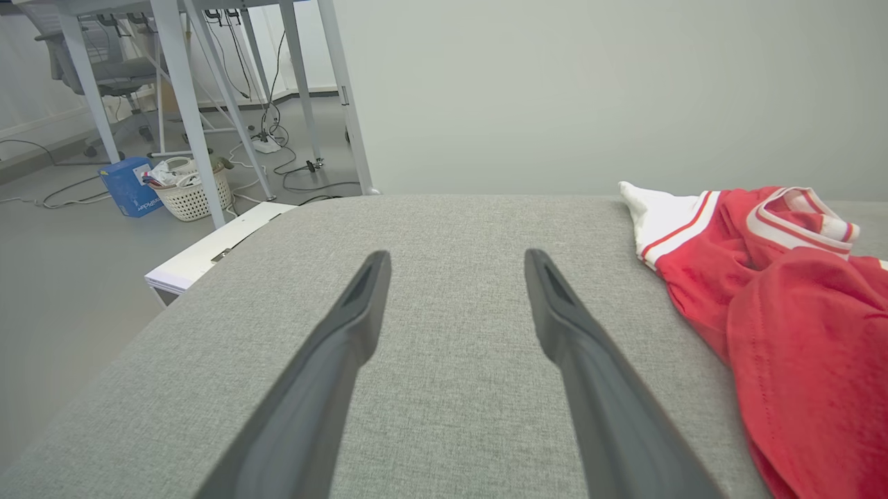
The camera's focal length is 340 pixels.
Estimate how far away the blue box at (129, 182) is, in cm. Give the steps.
Physical size ~ 21.5 cm
Endpoints: (121, 161), (143, 215)
Size in pixels = sqrt((143 - 121)**2 + (215 - 161)**2) = 58 px
Distance = focal length * physical size / size in pixels = 340 * 21.5 / 58 = 126.0 cm
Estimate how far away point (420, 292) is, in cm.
27.4
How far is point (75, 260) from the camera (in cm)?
110.0
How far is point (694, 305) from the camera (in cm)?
22.7
